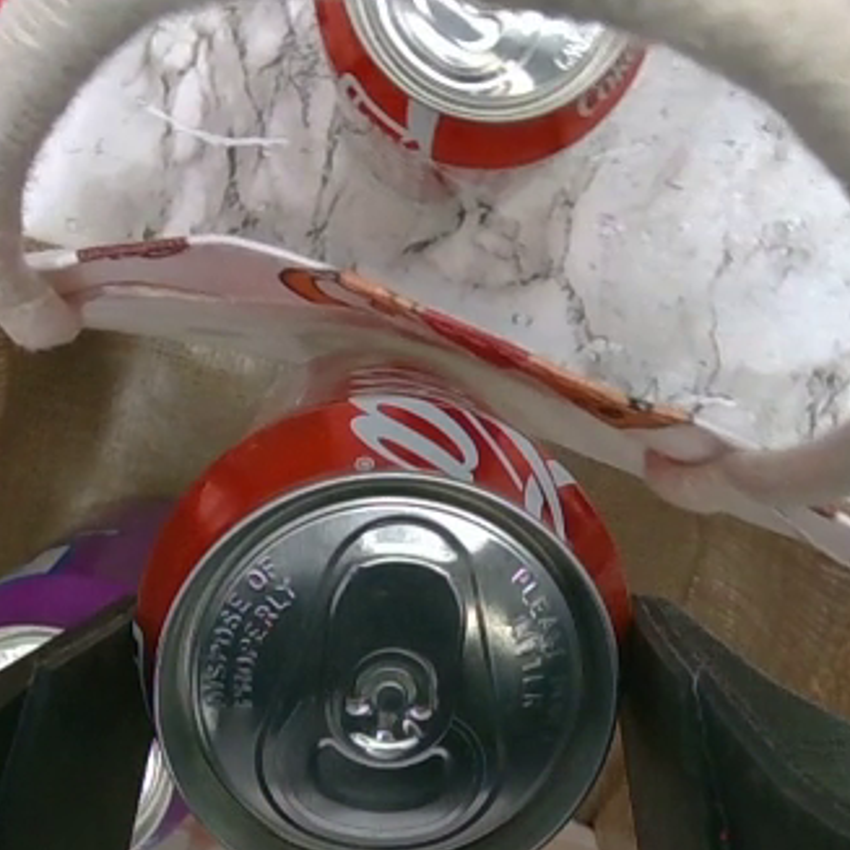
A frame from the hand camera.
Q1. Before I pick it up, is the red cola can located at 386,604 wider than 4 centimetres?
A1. yes

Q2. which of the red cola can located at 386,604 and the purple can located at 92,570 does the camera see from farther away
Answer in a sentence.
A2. Checking the red cola can located at 386,604 against the purple can located at 92,570, the farther from the camera turns out to be the purple can.

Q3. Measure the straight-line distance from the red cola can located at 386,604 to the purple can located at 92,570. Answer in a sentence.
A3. The distance separating the red cola can located at 386,604 and the purple can located at 92,570 is roughly 11.8 centimetres.

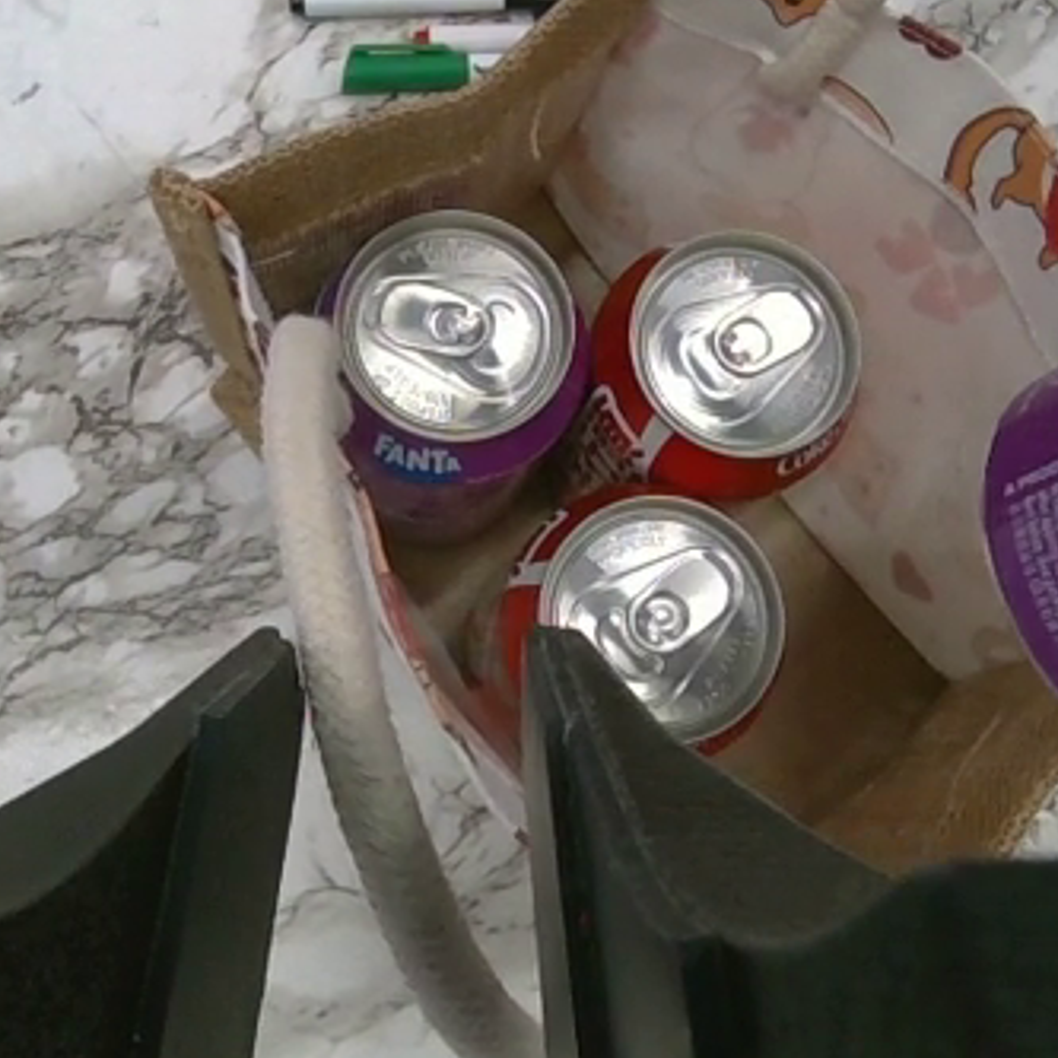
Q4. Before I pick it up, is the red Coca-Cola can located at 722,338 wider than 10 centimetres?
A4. no

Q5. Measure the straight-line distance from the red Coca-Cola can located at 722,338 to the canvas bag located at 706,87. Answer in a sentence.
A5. The distance separating the red Coca-Cola can located at 722,338 and the canvas bag located at 706,87 is roughly 6.8 centimetres.

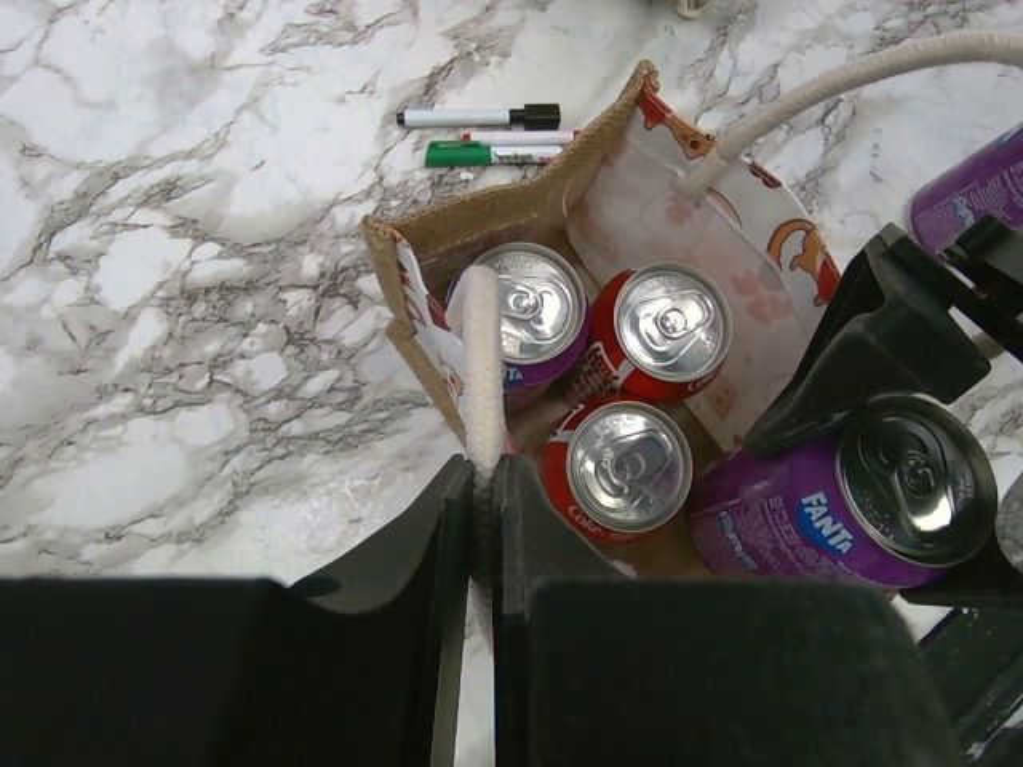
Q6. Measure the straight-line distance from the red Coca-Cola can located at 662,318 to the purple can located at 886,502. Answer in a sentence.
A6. The distance separating the red Coca-Cola can located at 662,318 and the purple can located at 886,502 is roughly 11.5 centimetres.

